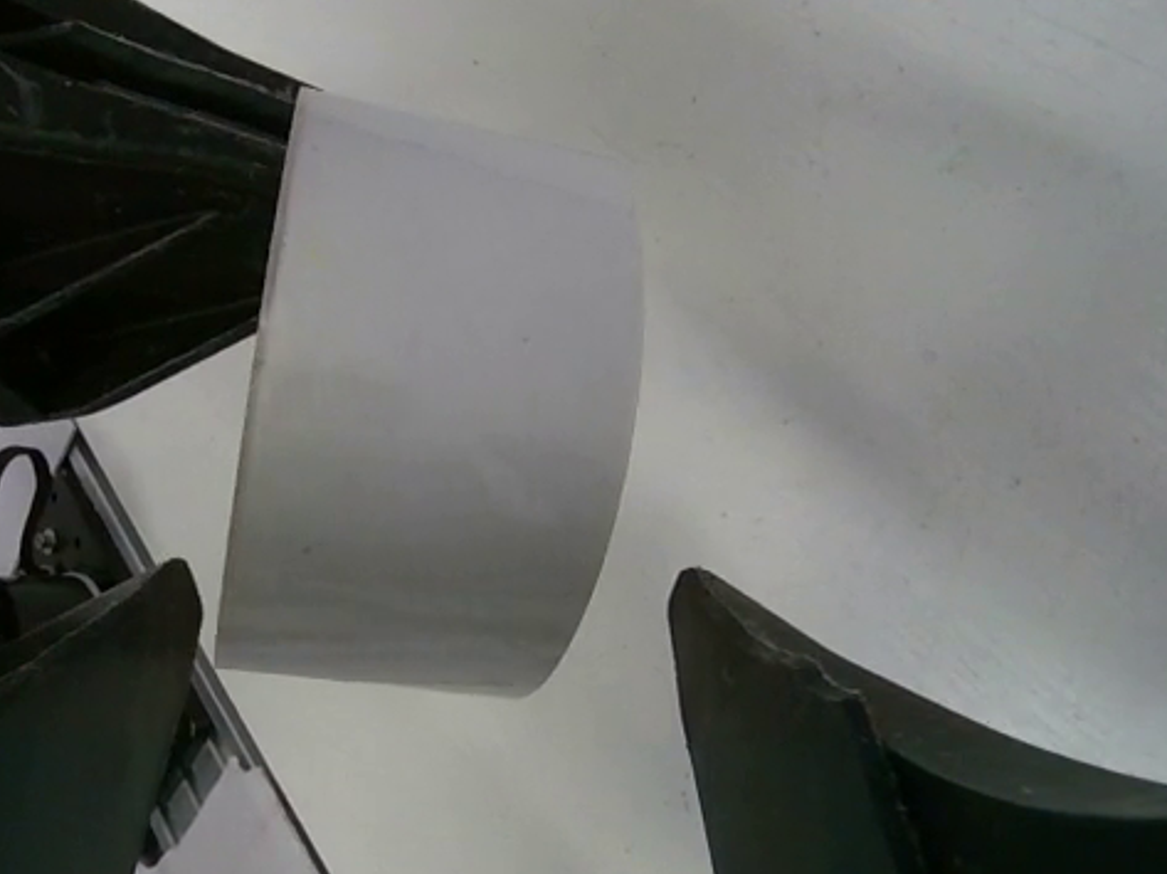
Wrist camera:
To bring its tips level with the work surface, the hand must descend 17.2 cm.
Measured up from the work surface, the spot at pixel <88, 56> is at 21.2 cm.
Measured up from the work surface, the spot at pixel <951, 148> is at 0.0 cm.
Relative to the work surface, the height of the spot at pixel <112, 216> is 20.7 cm.
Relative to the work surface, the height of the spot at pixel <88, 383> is 19.5 cm.
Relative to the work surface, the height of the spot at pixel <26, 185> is 21.9 cm.
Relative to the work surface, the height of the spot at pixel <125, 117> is 21.2 cm.
